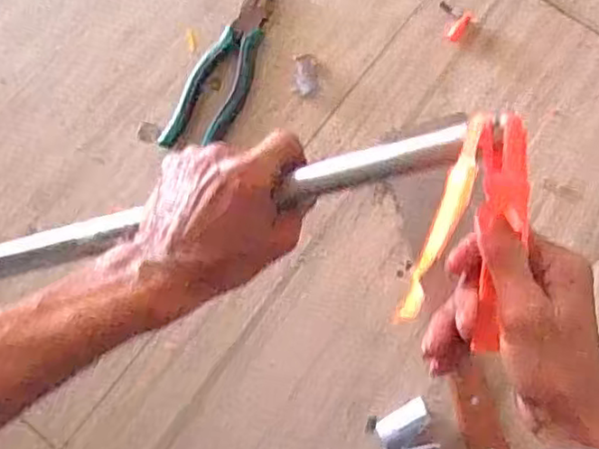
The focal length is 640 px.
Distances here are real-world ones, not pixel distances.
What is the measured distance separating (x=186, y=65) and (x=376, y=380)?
34.9cm

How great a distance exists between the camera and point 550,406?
0.30 metres

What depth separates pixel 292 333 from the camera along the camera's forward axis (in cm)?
58.0

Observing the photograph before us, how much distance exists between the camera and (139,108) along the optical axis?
0.64 meters

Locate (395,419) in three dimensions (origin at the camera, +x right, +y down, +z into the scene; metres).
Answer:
(0.080, 0.156, 0.528)

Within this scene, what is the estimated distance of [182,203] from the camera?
15.44 inches

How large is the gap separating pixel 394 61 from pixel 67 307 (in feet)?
1.27

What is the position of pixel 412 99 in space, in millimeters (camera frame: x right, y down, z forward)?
(109, -121, 601)

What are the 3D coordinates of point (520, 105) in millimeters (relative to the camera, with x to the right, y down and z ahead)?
(212, -114, 580)

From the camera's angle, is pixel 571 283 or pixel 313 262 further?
pixel 313 262

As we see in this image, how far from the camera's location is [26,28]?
67.7 centimetres

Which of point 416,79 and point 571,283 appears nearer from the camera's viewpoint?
point 571,283

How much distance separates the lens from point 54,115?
65.2 centimetres

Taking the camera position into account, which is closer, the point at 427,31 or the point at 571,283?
the point at 571,283

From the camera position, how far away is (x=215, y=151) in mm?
390

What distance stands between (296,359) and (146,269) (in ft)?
0.76

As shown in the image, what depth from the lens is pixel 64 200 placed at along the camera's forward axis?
0.63 meters

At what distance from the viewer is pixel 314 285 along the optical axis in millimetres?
583

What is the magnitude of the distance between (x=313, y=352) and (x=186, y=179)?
0.24 metres

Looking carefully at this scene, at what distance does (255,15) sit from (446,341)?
403 mm

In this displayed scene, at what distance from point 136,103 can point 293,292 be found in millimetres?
238
